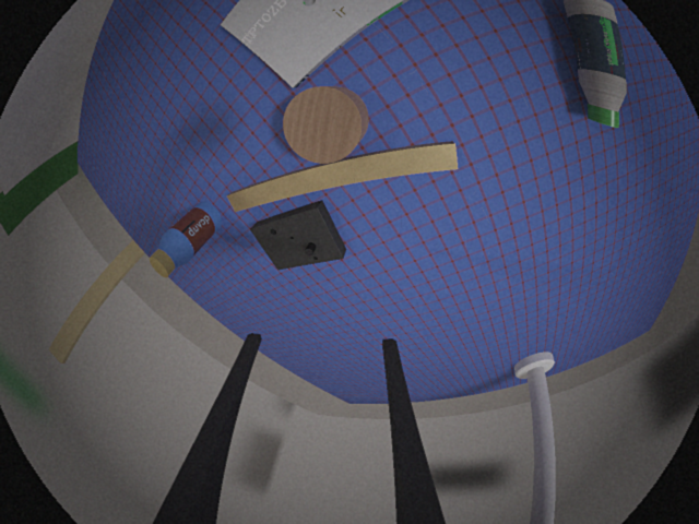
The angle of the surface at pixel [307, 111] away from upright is 90°.
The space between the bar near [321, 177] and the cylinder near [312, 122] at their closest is 7 millimetres.
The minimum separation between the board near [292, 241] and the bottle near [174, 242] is 55 millimetres.
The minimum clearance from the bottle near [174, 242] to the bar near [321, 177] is 38 millimetres.
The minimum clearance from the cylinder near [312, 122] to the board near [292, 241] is 51 millimetres.
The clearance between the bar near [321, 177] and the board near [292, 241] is 14 millimetres.
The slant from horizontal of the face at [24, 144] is 90°.
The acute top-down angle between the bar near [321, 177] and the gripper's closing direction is 17°.
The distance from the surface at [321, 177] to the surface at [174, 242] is 169 millimetres.
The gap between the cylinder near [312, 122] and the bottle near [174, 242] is 155 millimetres.
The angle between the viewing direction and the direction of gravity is 44°.
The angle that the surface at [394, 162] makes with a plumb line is 90°.
